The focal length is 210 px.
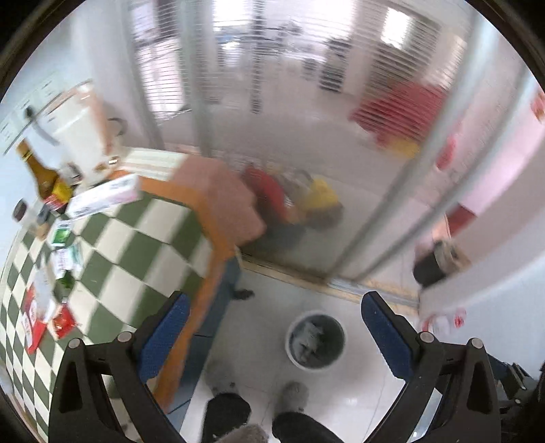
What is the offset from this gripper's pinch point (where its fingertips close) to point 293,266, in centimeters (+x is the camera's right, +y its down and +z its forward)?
(10.0, 14.6, 91.7)

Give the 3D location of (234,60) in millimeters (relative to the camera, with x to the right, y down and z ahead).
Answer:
(-77, -339, 309)

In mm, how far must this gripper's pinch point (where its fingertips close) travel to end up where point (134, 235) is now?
299

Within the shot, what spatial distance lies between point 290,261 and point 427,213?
0.662m

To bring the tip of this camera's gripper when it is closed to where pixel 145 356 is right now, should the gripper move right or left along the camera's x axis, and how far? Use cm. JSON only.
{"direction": "left", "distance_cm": 5.2}

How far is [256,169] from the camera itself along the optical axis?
564 mm

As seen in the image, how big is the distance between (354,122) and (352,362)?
102.9 cm

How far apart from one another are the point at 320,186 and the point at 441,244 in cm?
95.5

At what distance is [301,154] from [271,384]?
0.948 meters

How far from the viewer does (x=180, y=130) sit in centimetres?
50.2

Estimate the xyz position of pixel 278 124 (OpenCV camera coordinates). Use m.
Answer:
(0.011, -0.236, 0.421)

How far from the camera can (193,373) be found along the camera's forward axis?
600 millimetres

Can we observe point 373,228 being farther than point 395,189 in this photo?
Yes

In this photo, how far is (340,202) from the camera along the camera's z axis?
1.821 feet

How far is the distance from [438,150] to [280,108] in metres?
0.336

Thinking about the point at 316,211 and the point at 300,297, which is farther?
the point at 300,297

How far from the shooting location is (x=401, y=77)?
23.2cm

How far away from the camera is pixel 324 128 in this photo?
1.278 ft

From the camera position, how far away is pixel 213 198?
395 millimetres

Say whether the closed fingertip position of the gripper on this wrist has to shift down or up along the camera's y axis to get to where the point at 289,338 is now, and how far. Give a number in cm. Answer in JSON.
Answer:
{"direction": "down", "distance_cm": 35.9}

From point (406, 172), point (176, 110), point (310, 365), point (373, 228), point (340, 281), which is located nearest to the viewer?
point (406, 172)

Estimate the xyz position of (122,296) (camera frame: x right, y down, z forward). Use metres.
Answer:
(-0.235, 0.101, 0.252)

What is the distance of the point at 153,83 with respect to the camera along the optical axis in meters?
0.369

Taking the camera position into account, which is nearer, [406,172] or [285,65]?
[285,65]

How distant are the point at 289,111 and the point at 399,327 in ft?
1.397

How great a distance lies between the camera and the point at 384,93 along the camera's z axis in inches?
10.71

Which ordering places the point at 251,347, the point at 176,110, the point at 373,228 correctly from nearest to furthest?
the point at 176,110 → the point at 373,228 → the point at 251,347
